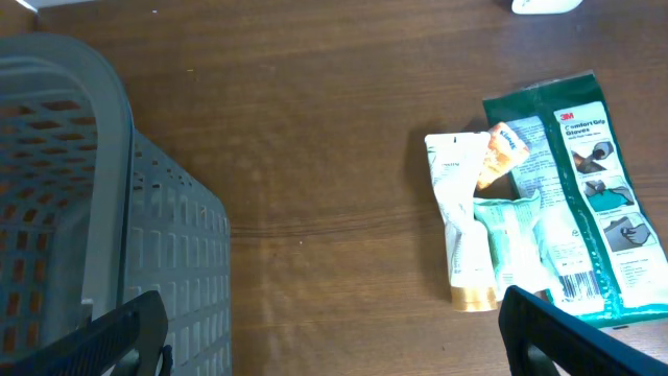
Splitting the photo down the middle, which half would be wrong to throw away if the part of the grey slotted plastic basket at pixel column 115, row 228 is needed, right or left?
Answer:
left
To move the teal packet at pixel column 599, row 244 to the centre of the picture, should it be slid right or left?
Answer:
left
